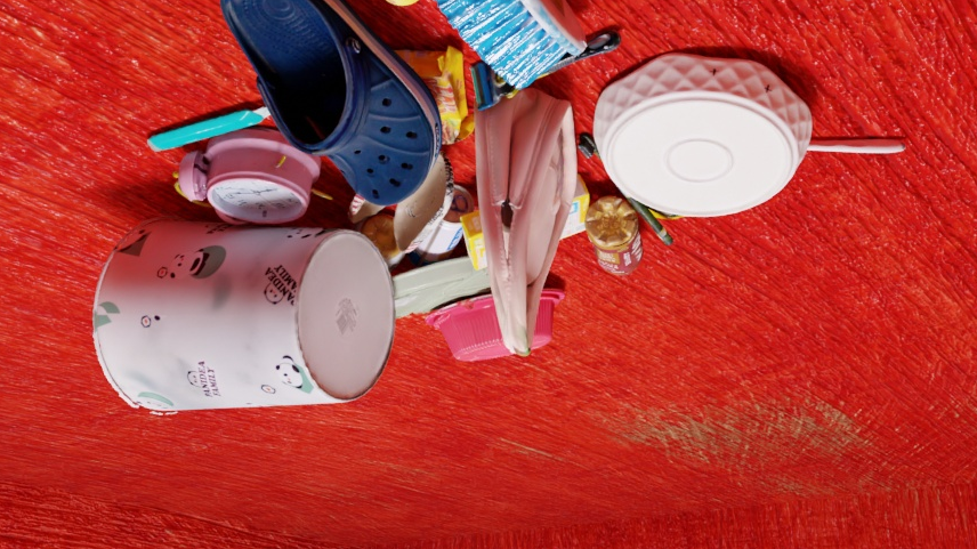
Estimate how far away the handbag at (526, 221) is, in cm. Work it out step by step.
Edge pixels: (519, 91), (528, 354)
Physical span across the line of sight ≈ 24.8 cm
Apparent span = sqrt((528 - 519)^2 + (354 - 91)^2) = 263 px
Focal length ≈ 1050 px
Depth = focal length * physical span / apparent span = 1050 * 24.8 / 263 = 99.0 cm
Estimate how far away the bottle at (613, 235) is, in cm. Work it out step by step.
Edge pixels: (614, 196), (615, 274)
Physical span across the line of sight ≈ 9.0 cm
Apparent span = sqrt((615 - 614)^2 + (274 - 196)^2) = 78 px
Depth = focal length * physical span / apparent span = 1050 * 9.0 / 78 = 121.2 cm
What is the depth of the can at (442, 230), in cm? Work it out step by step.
Edge pixels: (467, 188), (415, 265)
Physical span across the line of sight ≈ 10.6 cm
Apparent span = sqrt((467 - 415)^2 + (265 - 188)^2) = 93 px
Depth = focal length * physical span / apparent span = 1050 * 10.6 / 93 = 119.7 cm
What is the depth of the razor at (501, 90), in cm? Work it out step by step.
Edge pixels: (472, 80), (620, 43)
Physical span across the line of sight ≈ 13.3 cm
Apparent span = sqrt((620 - 472)^2 + (80 - 43)^2) = 153 px
Depth = focal length * physical span / apparent span = 1050 * 13.3 / 153 = 91.3 cm
